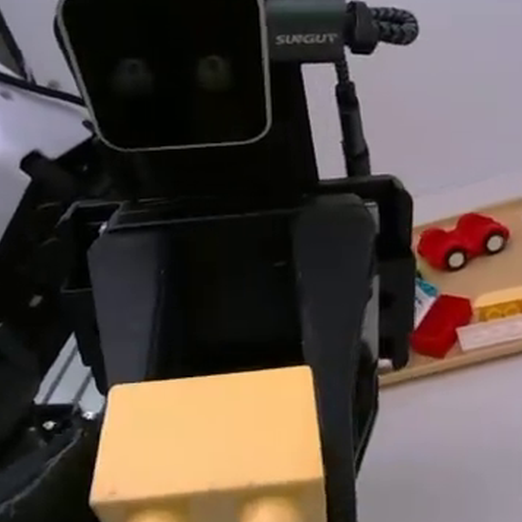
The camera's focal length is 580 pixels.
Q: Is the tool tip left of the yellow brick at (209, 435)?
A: No.
